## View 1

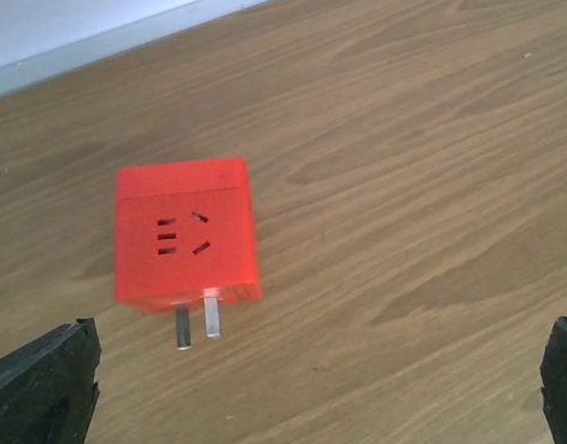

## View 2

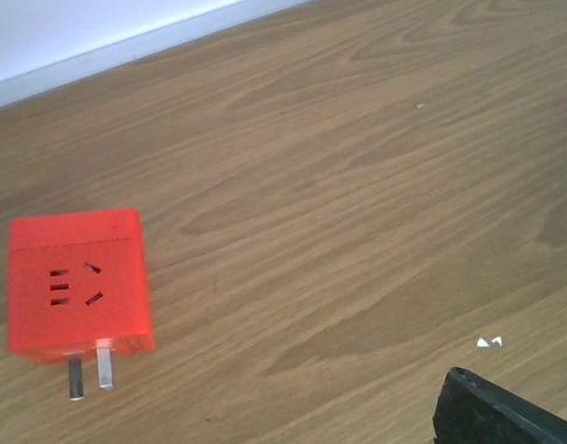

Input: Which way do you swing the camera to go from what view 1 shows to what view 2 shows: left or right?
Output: right
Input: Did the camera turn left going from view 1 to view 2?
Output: no
